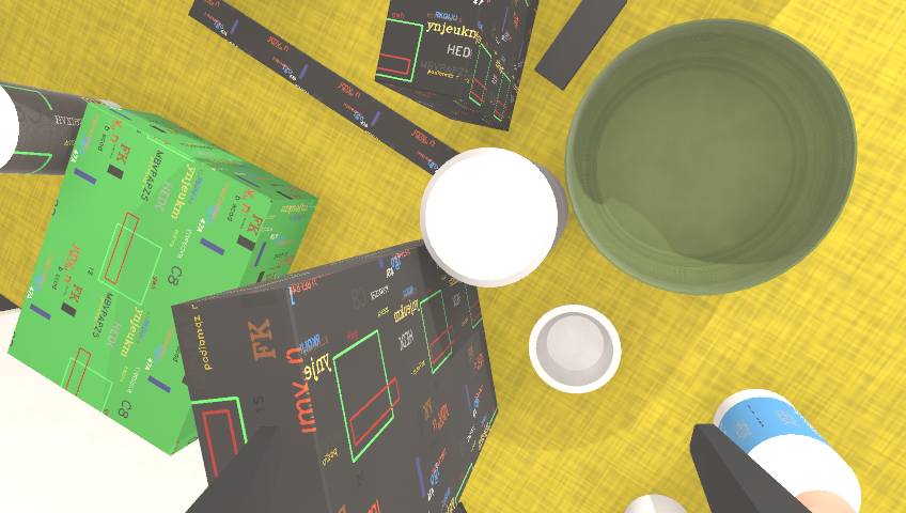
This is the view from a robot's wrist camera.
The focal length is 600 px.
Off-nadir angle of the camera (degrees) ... 15
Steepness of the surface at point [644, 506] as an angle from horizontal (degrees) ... 87
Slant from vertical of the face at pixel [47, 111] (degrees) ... 0
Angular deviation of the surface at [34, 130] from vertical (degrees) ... 0
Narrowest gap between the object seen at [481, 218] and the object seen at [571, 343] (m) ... 0.033
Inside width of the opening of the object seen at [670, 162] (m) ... 0.142
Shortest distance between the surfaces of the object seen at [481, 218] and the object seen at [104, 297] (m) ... 0.109
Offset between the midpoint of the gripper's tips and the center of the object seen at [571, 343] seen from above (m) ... 0.038
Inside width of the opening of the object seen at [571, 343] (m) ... 0.048
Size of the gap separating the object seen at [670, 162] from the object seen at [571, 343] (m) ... 0.036
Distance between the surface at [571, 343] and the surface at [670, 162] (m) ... 0.130
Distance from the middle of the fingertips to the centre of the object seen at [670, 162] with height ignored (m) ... 0.114
